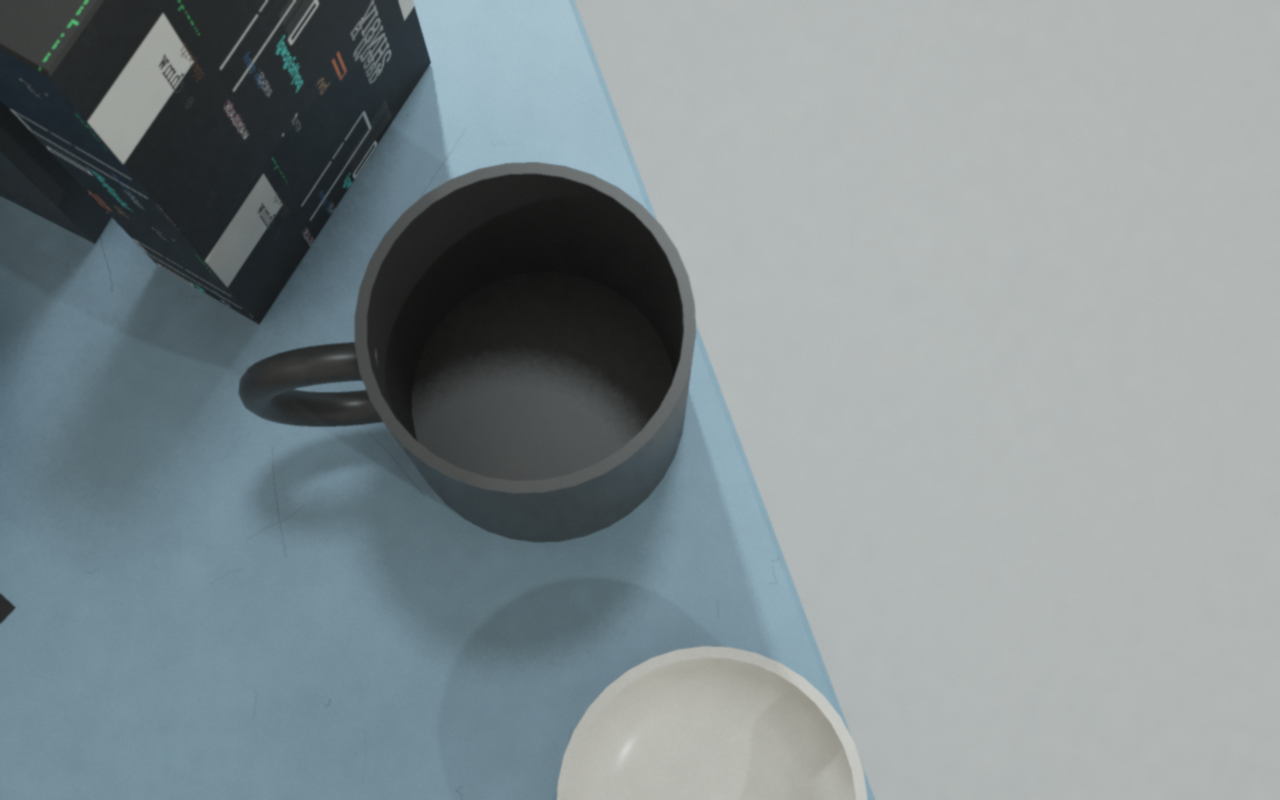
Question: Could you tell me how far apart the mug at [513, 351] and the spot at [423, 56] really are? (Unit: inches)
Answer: 3.7 inches

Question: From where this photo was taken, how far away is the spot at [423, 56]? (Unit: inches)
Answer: 20.6 inches

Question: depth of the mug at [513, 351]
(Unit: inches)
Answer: 20.1 inches

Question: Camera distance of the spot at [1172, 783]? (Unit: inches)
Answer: 52.1 inches

